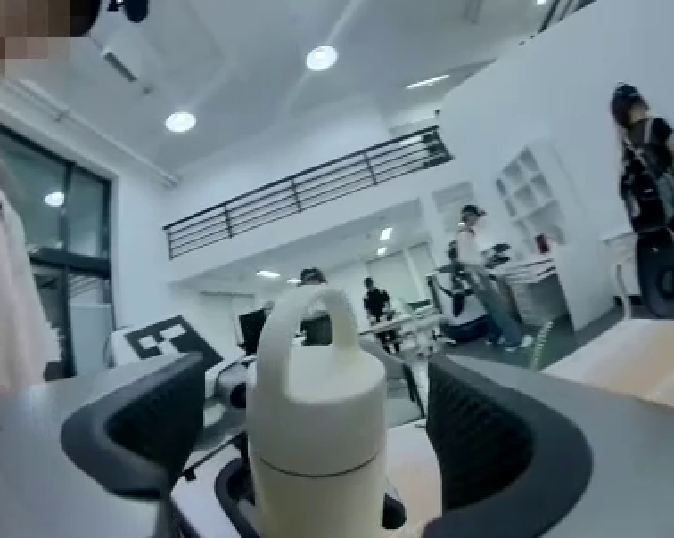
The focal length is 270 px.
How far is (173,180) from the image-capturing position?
5.488m

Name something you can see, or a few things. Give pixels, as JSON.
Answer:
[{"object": "lid", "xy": [314, 392]}]

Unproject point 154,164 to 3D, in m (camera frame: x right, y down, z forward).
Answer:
(-4.191, -2.276, 5.032)

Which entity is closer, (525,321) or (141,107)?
(525,321)

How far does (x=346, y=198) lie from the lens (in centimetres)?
470.0

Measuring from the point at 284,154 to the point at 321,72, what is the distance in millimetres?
1975

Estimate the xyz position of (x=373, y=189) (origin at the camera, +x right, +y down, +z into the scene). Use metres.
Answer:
(0.665, -1.396, 4.621)

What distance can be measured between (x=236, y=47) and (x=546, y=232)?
18.536ft

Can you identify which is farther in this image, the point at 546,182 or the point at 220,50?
the point at 220,50

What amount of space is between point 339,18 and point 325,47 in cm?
96.4

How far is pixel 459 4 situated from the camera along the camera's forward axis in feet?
12.574

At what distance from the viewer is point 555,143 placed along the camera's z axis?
2118 millimetres

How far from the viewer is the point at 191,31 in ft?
10.034

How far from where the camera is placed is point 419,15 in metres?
3.971

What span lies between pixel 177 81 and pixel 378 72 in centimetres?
437.5

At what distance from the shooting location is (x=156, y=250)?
505.3 centimetres

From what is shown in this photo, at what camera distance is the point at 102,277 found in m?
4.057
